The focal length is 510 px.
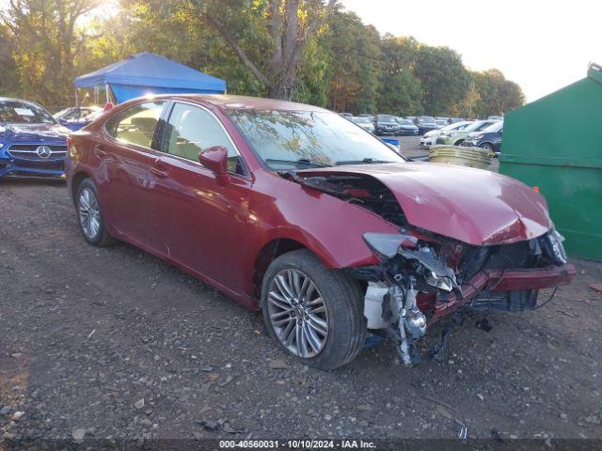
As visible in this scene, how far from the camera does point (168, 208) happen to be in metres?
4.09

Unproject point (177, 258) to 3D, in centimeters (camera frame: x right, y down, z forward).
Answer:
(-101, 27, 416)

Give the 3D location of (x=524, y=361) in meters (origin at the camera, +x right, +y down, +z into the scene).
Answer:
(1.51, 0.92, 3.46)

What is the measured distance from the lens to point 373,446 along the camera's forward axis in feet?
8.41

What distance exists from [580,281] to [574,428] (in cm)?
268

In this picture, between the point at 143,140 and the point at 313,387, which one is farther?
the point at 143,140

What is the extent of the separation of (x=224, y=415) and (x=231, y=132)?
1.97m

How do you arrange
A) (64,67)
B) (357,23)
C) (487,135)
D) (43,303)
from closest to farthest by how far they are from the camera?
(43,303) → (487,135) → (64,67) → (357,23)

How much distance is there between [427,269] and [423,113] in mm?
69823

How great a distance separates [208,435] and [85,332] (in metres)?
1.46

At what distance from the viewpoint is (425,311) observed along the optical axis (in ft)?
9.43

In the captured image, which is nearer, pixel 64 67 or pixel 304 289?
pixel 304 289

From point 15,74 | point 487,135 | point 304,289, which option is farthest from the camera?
point 15,74

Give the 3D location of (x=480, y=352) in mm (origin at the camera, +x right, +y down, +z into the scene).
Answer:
(1242, 884, 3545)

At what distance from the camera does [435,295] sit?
2.85 m

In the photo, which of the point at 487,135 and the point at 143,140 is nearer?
the point at 143,140

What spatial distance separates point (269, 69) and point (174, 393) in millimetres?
10251

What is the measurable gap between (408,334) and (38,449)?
1.92 meters

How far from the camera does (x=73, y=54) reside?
2898cm

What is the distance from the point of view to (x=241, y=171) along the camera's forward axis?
3.56 meters

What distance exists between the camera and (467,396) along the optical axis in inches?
119

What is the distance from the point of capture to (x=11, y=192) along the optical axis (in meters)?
8.37

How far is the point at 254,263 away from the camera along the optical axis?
3.47 meters
